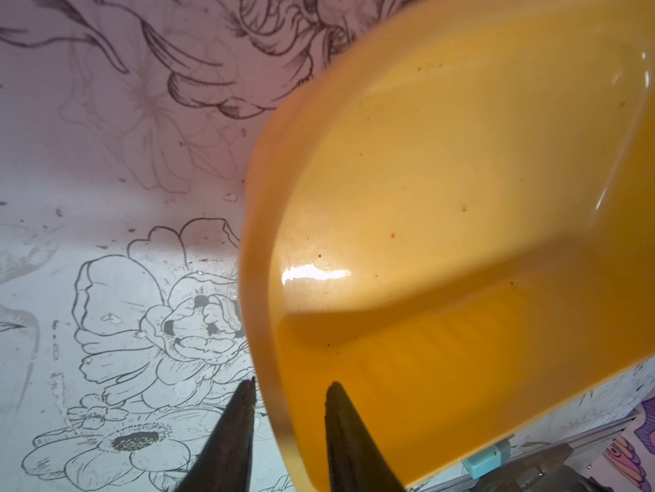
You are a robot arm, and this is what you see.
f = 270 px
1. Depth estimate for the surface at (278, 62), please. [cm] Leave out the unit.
9.5
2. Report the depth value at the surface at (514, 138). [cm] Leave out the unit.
14.5
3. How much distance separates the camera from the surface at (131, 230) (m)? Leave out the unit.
0.097
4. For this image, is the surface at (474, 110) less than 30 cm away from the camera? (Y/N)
Y.
